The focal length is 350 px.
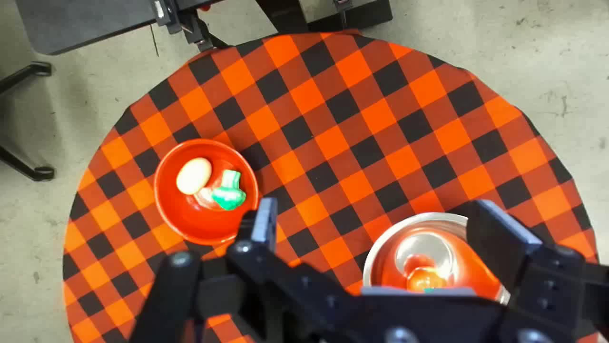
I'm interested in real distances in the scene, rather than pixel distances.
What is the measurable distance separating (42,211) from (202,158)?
1278mm

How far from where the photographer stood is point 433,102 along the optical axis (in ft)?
1.70

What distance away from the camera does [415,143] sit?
1.735ft

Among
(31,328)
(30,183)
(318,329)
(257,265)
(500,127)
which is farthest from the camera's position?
(31,328)

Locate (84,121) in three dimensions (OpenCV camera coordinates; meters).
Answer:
(-0.837, -0.192, 1.325)

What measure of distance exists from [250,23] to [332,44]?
2.544ft

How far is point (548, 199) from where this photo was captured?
523 millimetres

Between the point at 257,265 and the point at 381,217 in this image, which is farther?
the point at 381,217

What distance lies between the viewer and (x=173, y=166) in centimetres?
53.8

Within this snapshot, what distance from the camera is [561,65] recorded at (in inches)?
44.74

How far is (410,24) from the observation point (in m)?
1.15

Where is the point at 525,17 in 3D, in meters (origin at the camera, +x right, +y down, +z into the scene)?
(0.707, -0.497, 1.121)

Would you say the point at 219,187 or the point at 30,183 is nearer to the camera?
the point at 219,187

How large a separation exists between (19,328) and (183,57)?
1.41 meters

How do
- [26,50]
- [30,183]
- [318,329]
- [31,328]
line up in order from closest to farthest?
1. [318,329]
2. [26,50]
3. [30,183]
4. [31,328]

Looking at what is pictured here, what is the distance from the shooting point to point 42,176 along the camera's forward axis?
4.366ft

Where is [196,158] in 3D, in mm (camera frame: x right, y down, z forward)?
(-168, -22, 539)

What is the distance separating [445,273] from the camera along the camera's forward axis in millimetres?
535

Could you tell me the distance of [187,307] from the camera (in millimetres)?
90

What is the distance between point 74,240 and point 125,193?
5.43 inches

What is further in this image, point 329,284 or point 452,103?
point 452,103

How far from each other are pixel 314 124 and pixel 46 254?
4.885 feet

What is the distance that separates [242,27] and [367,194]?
89.0cm
